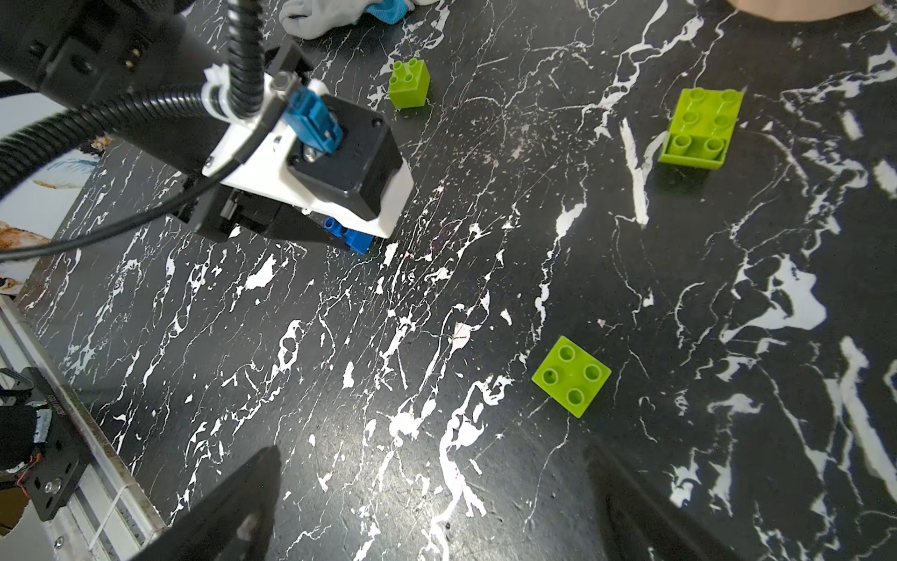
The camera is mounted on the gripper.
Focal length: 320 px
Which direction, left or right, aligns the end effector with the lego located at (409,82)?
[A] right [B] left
B
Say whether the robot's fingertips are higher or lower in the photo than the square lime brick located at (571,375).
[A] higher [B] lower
B
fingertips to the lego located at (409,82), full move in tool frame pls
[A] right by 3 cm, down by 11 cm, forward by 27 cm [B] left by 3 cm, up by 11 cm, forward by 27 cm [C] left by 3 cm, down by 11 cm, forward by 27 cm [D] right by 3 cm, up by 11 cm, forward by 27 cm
B
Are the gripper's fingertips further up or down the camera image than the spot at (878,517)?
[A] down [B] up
B
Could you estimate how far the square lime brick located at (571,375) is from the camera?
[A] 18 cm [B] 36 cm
A
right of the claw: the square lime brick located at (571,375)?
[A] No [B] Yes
B
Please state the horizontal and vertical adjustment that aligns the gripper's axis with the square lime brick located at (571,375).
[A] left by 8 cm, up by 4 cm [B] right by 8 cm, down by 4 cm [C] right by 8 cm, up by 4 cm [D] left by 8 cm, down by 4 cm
B
